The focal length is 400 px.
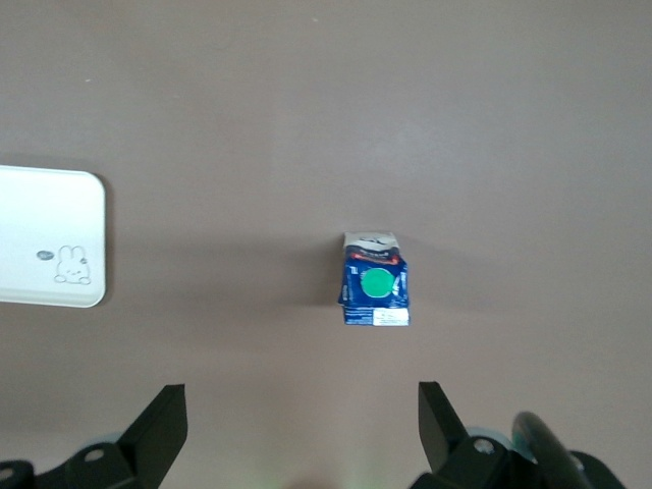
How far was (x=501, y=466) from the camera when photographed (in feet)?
0.32

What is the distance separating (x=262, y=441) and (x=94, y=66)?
2.172 feet

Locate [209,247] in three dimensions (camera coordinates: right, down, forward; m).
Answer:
(-0.190, 0.001, 0.629)

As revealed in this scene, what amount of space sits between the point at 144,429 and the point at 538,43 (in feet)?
2.23

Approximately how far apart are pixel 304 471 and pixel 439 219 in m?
0.49

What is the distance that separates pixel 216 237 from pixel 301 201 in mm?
147

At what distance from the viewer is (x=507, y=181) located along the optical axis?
1.971 ft

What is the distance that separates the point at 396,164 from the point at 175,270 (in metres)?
0.39

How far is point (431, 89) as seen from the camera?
0.58 m

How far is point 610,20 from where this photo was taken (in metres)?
0.56

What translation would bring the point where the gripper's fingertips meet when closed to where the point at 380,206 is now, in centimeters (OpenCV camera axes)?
(9.1, -12.1, 44.9)

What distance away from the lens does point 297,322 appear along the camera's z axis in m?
0.64

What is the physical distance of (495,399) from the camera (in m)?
0.65

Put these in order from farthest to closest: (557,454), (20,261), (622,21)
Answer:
1. (20,261)
2. (622,21)
3. (557,454)

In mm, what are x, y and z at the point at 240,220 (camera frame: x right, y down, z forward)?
(-138, -40, 622)

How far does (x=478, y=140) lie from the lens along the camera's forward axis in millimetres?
593

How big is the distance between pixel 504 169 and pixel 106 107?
0.62 metres

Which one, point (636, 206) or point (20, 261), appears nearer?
point (636, 206)

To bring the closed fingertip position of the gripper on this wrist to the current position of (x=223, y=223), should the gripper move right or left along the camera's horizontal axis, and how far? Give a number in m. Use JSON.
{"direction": "left", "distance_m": 0.155}

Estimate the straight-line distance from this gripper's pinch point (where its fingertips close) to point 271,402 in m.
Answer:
0.55

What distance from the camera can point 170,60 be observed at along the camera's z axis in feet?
1.94

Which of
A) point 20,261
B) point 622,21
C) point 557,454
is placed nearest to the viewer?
point 557,454

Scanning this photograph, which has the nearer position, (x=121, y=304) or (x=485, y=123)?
(x=485, y=123)

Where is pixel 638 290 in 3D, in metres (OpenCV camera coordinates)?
(0.491, 0.071, 0.618)

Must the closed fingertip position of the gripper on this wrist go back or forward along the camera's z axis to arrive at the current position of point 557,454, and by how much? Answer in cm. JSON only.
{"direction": "back", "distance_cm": 5.9}

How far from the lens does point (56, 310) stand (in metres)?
0.65

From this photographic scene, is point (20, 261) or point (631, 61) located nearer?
point (631, 61)
